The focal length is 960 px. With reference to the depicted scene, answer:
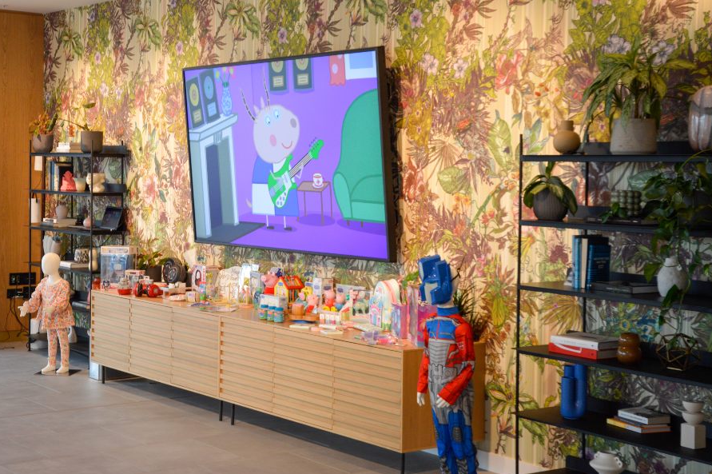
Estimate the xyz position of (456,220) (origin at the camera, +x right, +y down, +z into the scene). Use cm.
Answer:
(54, -9, 510)

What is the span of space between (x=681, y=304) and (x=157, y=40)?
481 cm

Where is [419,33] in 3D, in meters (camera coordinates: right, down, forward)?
(0.35, -1.11, 5.24)

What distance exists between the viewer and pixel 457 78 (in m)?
5.06

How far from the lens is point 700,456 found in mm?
3689

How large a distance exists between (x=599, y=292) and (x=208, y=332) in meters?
2.78

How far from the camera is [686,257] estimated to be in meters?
4.05

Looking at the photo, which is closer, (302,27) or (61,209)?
(302,27)

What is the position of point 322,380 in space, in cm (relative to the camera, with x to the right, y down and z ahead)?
(-18, 78, 523)

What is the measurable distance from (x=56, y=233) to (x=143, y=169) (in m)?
1.62

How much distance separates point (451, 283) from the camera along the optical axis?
4.56 metres

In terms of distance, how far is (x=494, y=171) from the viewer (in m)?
4.89

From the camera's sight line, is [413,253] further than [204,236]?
No

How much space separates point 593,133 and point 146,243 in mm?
4152

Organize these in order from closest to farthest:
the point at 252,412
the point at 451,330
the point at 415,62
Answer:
the point at 451,330, the point at 415,62, the point at 252,412

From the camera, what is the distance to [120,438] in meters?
5.50

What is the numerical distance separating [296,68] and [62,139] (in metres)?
3.54

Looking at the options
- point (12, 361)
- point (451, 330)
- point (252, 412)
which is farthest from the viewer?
point (12, 361)

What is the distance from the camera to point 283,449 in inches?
211

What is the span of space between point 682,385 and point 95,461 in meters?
2.96

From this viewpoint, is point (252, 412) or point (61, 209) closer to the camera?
point (252, 412)

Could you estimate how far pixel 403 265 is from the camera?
213 inches

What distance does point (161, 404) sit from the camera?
21.0ft
